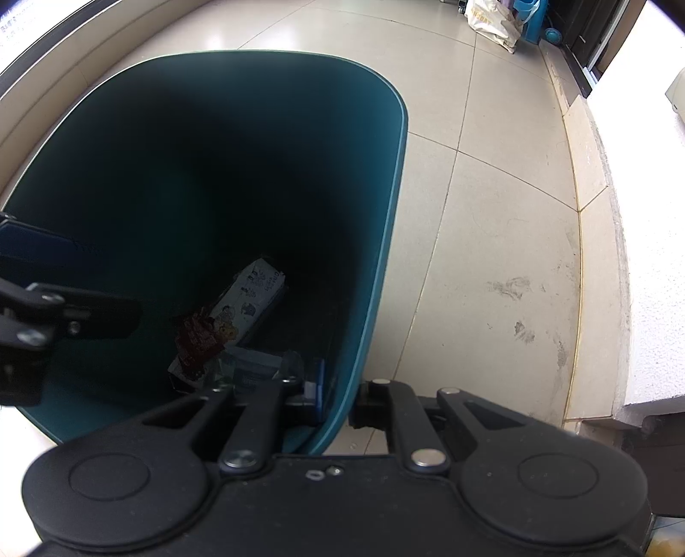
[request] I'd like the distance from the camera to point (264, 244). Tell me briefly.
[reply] Along the camera's viewing axis, point (264, 244) is 30.5 cm out.
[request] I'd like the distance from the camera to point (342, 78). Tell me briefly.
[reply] Along the camera's viewing axis, point (342, 78) is 13.6 cm out.
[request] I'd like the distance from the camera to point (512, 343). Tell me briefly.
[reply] Along the camera's viewing axis, point (512, 343) is 37.6 cm out.
